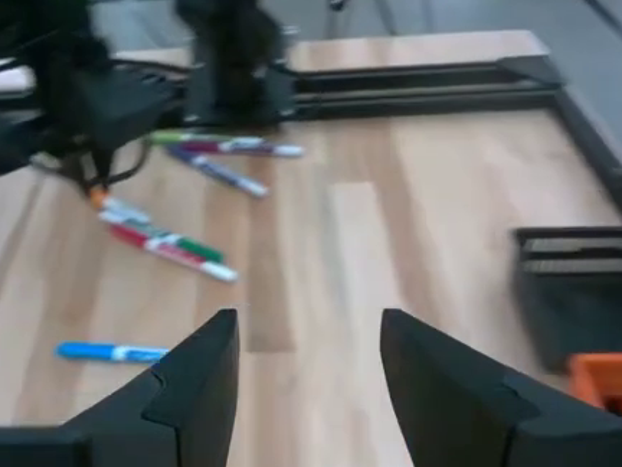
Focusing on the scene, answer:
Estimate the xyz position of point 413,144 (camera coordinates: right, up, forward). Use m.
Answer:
(0.111, 0.097, 0.530)

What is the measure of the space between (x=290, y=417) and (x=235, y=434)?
1.62 inches

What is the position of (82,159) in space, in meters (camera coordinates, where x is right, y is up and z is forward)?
(-0.193, 0.063, 0.378)

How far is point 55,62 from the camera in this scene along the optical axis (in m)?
0.316

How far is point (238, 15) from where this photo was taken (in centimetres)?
44.5

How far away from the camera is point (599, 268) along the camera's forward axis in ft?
1.380

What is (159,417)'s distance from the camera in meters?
0.058

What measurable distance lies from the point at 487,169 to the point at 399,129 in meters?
0.105

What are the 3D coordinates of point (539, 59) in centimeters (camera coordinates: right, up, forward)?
(27.6, 21.1, 60.2)

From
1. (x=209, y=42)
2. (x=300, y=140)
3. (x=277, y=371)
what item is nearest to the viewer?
(x=277, y=371)

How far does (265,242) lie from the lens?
0.438 metres

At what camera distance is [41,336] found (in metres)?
0.366

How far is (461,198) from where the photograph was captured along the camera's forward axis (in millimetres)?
481

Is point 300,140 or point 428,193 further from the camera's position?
point 300,140

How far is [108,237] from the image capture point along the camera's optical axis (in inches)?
17.09

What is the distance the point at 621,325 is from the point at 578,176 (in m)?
0.173

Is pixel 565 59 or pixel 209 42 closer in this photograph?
pixel 209 42

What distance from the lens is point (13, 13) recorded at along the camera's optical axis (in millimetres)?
282

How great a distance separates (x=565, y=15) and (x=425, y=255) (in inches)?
99.96

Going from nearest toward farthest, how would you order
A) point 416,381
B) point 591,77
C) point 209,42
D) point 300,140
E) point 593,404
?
point 416,381 → point 593,404 → point 209,42 → point 300,140 → point 591,77

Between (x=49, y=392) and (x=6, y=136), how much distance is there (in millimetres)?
194

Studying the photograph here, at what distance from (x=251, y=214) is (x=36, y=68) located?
0.221 metres

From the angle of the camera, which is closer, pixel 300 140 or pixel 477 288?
pixel 477 288
